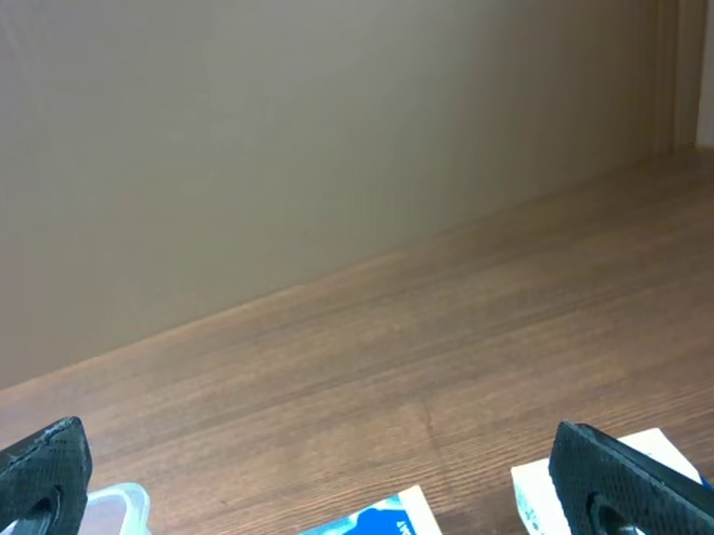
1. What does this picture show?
It shows a brown wood-patterned surface against a plain greyish-beige upright panel, with a clear plastic container, a blue-and-white item and a white box-like item partly in view near two dark gripper fingers.
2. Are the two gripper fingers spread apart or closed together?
Spread apart
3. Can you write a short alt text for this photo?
Dark gripper fingers reach over a brown wood-look surface with a few items along the bottom edge.
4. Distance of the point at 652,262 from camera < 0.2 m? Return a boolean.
False
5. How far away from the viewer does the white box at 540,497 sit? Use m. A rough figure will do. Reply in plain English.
The estimated depth of the white box at 540,497 from the camera is 0.24 m.
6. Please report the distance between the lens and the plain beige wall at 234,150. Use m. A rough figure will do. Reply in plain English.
Seen from the camera, the plain beige wall at 234,150 lies at a depth of 0.55 m.
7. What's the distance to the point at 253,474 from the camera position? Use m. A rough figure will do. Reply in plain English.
The distance between the lens and the point at 253,474 is 0.36 m.
